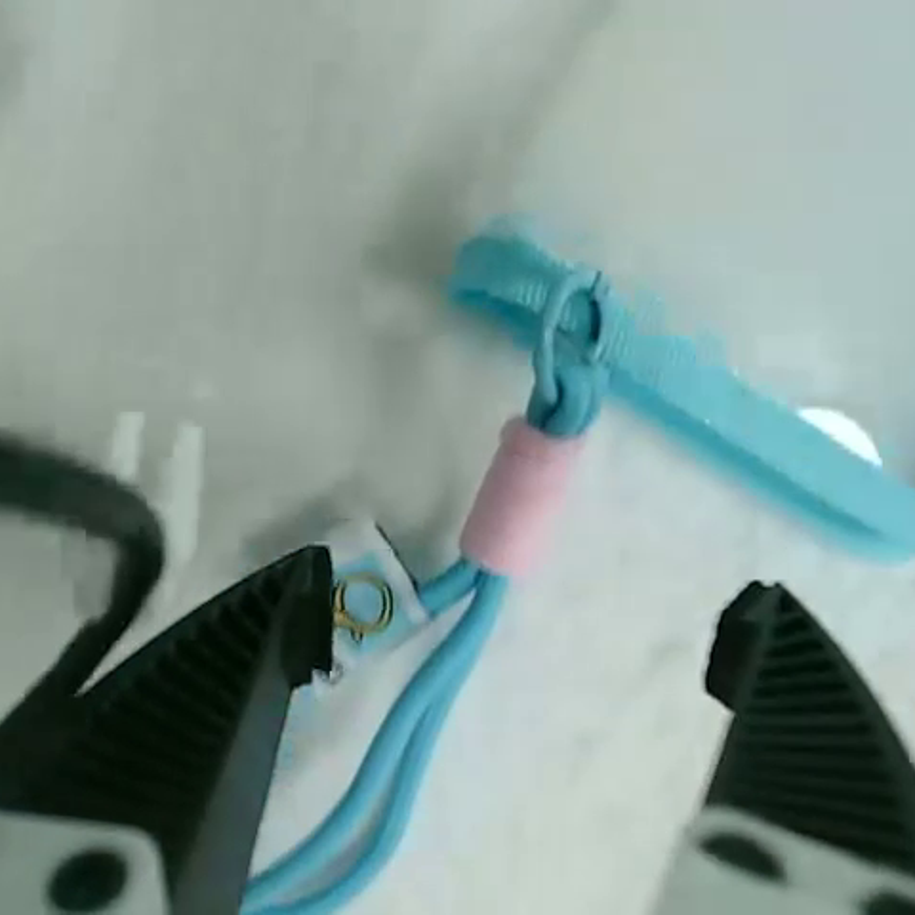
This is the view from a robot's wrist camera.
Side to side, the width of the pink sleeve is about 1.5 cm.
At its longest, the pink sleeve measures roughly 2.9 cm.
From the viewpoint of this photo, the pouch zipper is 16.4 cm away.
